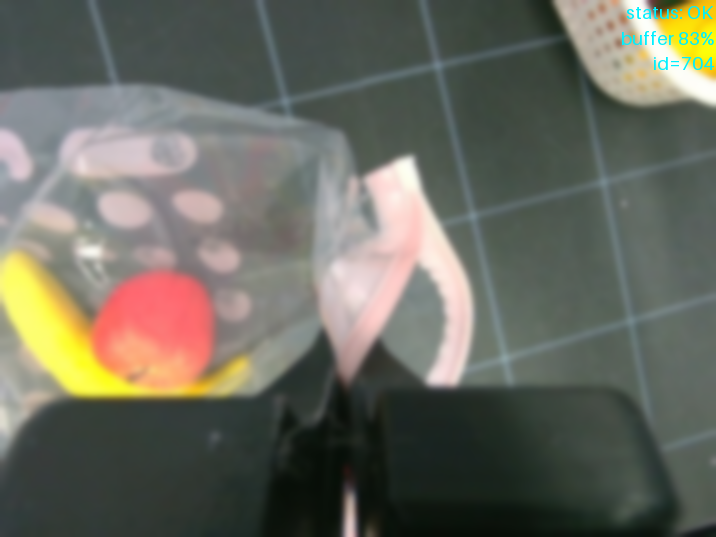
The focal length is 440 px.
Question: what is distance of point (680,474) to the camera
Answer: It's roughly 34.7 cm from the lens.

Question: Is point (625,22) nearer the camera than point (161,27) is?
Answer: Yes

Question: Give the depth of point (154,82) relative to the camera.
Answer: Somewhere near 28.4 cm.

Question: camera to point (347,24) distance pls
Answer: Depth: 29.4 cm.

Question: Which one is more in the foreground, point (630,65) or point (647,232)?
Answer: point (630,65)

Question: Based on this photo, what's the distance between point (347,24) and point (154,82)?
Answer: I'd say 13.3 cm.

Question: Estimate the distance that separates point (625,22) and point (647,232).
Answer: Looks like 15.6 cm.

